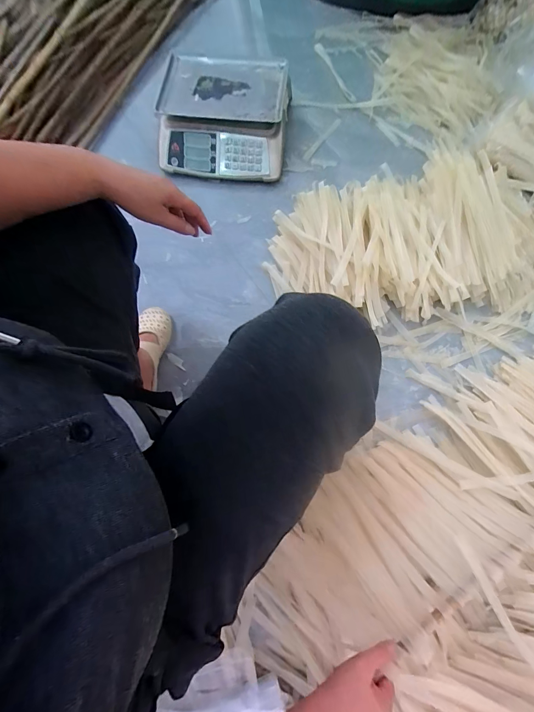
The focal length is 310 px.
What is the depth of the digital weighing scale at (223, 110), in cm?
89.1
